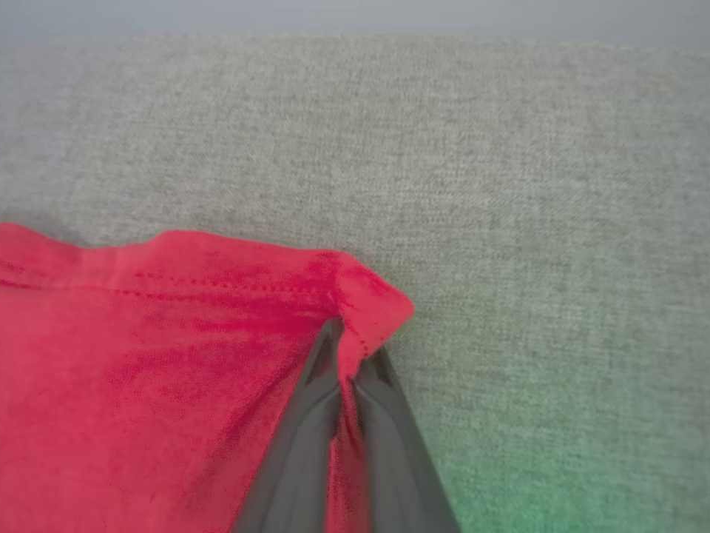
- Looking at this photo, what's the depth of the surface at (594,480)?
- 9.3 centimeters
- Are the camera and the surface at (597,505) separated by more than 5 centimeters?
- yes
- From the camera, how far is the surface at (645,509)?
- 9.0 centimeters
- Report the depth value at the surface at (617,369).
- 9.7 centimeters
